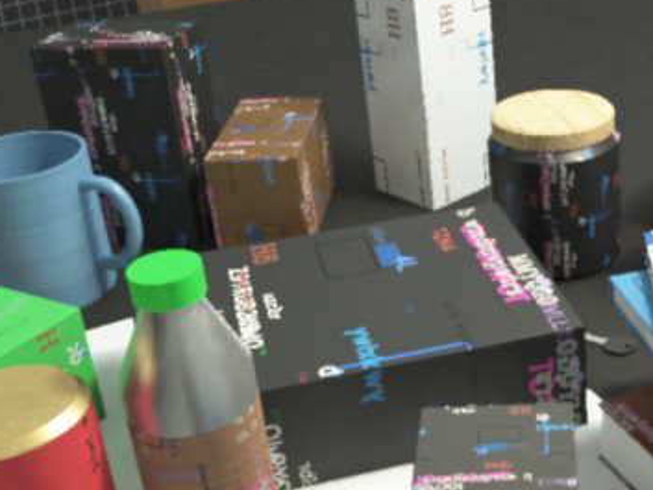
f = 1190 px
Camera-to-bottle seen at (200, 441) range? 51.4cm.
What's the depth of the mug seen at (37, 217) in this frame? 81.1cm.
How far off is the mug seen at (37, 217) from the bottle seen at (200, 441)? 34.1cm.
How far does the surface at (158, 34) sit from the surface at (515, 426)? 45.9cm.
